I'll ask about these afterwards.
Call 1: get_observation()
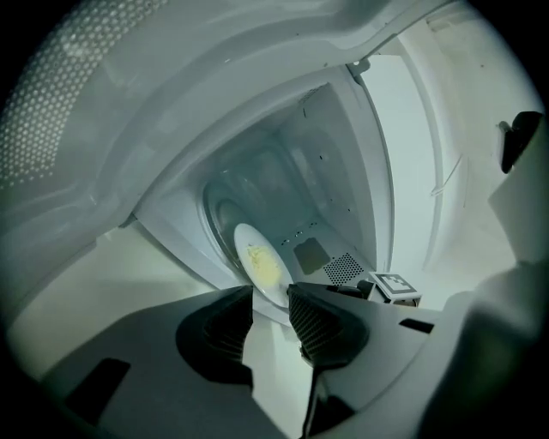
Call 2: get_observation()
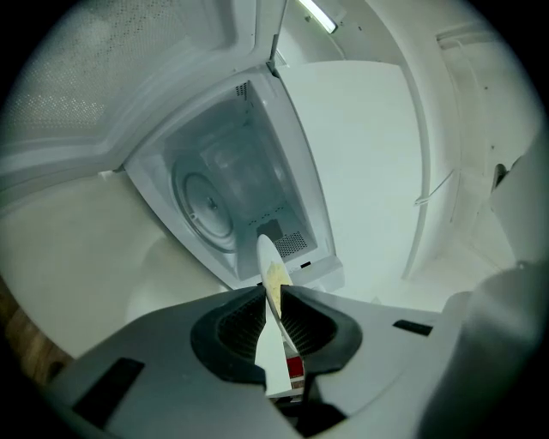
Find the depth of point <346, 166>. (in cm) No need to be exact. ~57 cm
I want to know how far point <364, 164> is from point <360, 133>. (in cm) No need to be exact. ~16 cm
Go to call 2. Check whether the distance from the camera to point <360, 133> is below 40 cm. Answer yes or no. no
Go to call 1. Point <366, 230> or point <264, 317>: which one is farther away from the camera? point <264, 317>
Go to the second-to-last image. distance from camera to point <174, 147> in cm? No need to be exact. ~7 cm
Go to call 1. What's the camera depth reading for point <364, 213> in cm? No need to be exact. ~15 cm
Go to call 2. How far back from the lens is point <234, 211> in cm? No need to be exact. ~44 cm
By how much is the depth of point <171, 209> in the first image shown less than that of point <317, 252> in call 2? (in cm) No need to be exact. 14 cm
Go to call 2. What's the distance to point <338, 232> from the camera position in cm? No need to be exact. ~74 cm
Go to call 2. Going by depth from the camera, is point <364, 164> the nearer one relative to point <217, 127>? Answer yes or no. no
